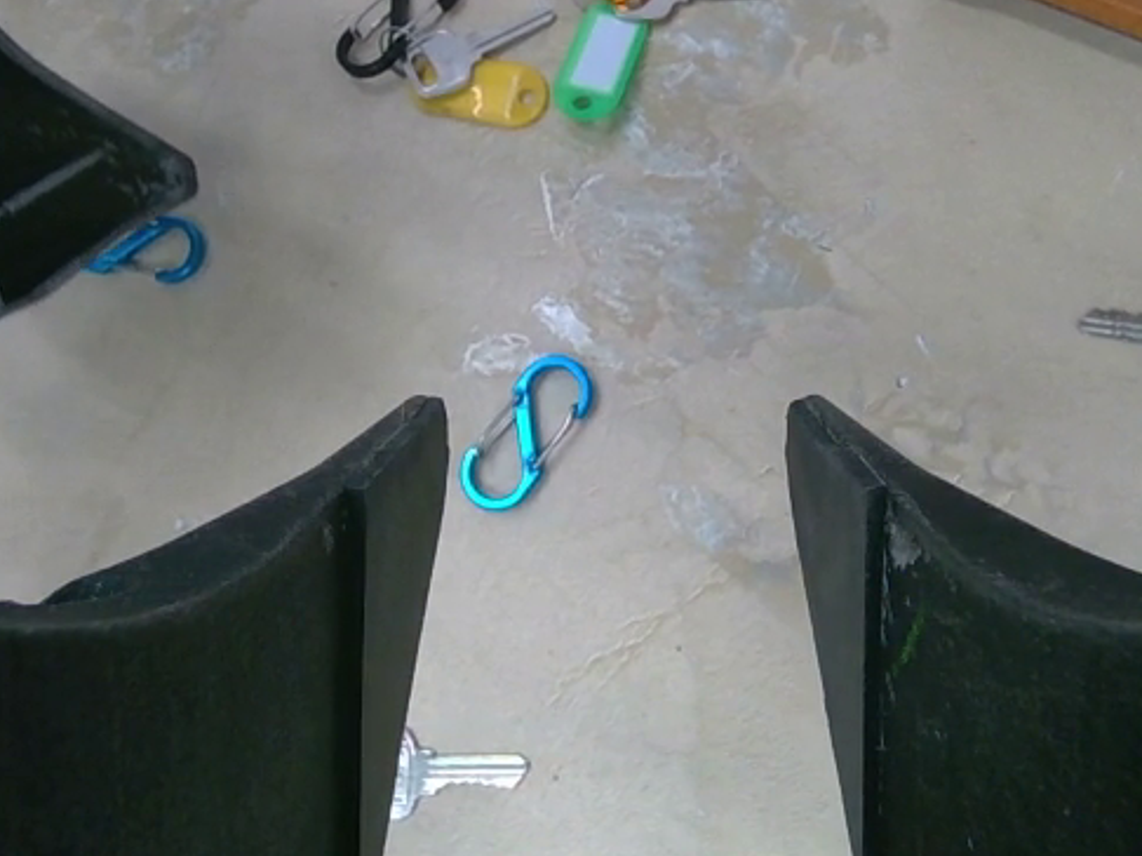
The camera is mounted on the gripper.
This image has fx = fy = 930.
<question>Cutting away the image from the top down, is the blue clip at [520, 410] gone before the green-tagged key at [602, 57]?</question>
<answer>no</answer>
<question>Viewing this photo on a small screen that starts at the top and scrolls down, which of the green-tagged key at [602, 57] or the blue clip comes into view first?</question>
<answer>the green-tagged key</answer>
